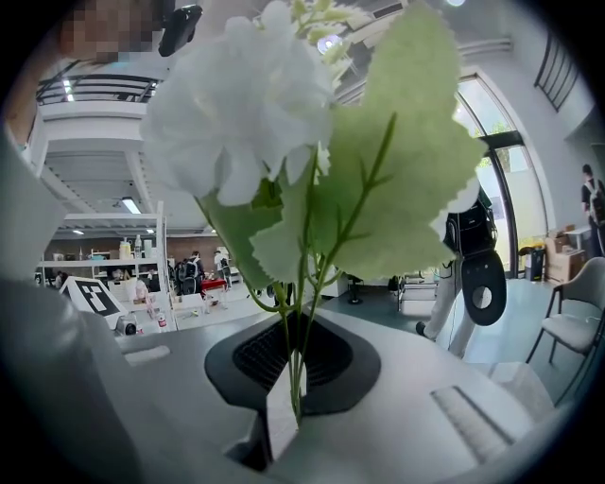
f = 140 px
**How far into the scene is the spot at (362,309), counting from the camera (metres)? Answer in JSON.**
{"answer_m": 2.035}

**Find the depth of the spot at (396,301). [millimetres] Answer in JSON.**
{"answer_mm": 2013}

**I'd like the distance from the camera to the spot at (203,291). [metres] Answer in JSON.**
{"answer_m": 3.018}

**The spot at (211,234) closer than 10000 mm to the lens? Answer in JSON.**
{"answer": true}

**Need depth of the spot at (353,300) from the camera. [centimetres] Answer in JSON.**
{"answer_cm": 241.5}

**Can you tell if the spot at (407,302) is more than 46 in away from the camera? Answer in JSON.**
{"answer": true}

